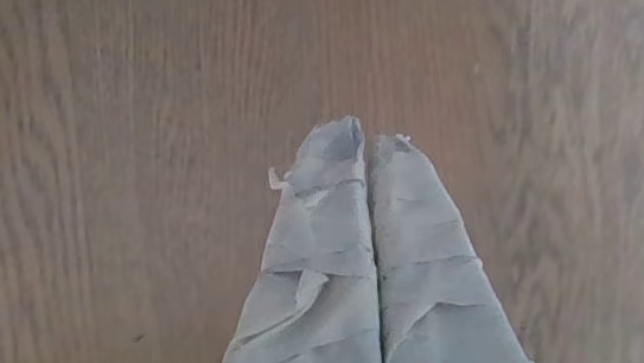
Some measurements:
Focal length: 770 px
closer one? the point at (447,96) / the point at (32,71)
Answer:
point at (32,71)
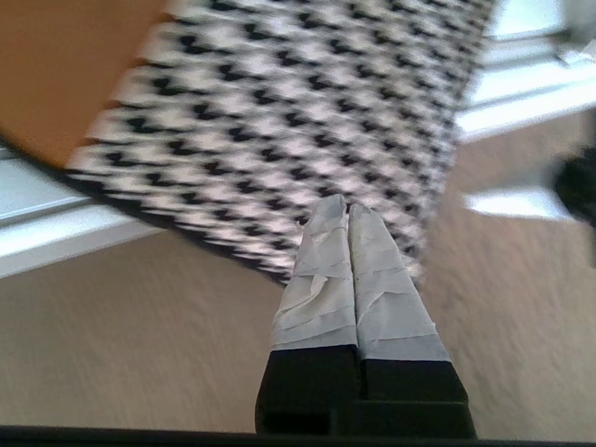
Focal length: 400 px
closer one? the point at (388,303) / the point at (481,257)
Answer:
point at (388,303)
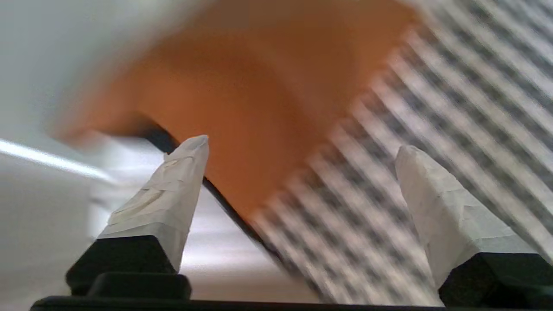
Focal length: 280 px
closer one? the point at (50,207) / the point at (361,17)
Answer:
point at (361,17)
